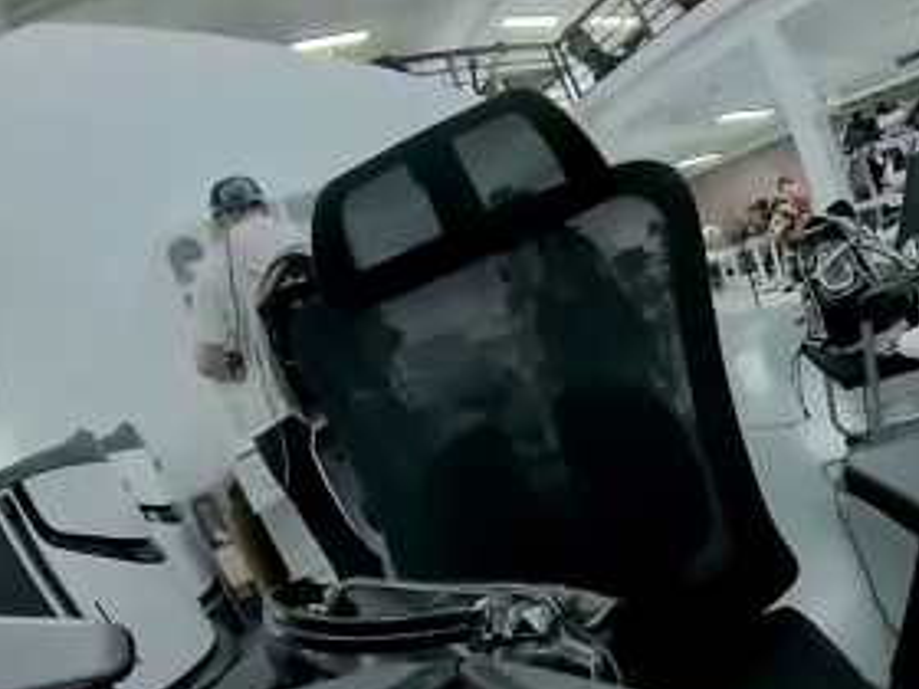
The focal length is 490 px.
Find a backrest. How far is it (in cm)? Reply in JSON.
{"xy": [507, 339], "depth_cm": 55.2}
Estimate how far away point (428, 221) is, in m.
0.551
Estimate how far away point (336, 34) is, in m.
4.625
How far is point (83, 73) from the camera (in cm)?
194.9
